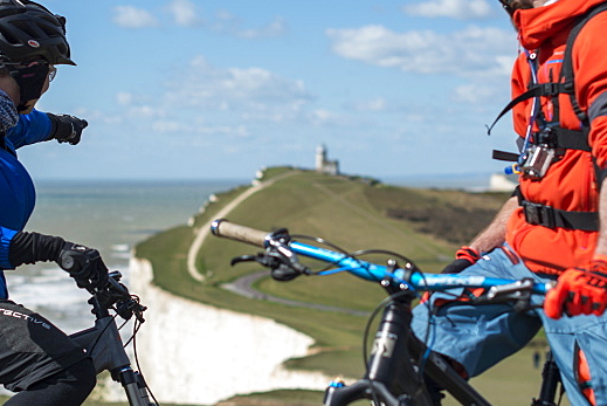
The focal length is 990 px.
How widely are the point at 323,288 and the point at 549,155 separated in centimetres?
5747

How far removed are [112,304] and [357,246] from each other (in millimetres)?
72480

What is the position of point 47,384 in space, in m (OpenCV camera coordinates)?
(-0.99, 0.70, 3.84)

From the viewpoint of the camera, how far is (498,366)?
28182 mm

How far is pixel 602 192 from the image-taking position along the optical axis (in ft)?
10.4

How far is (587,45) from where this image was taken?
3.31 m

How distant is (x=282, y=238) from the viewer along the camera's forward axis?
10.3ft

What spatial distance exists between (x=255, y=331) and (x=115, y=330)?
36.7 metres

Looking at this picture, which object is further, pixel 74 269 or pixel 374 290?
pixel 374 290

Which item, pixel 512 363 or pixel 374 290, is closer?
pixel 512 363

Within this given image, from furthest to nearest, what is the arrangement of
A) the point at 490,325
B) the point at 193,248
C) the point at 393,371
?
the point at 193,248
the point at 490,325
the point at 393,371

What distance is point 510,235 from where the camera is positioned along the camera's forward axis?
383 cm

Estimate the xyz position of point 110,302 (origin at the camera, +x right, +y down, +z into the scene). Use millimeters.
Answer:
(-766, 394, 3922)

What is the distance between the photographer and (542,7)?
353 cm

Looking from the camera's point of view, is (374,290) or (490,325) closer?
(490,325)

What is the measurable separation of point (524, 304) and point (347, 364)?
23.6 meters

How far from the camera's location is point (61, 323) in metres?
52.2

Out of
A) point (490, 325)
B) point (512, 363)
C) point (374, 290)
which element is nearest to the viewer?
point (490, 325)

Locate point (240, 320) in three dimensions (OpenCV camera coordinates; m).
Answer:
(-2.65, 4.88, 41.67)

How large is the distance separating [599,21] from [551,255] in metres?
0.83

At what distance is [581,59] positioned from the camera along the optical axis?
332 centimetres

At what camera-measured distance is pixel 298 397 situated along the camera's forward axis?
60.7ft

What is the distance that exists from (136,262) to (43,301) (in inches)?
254
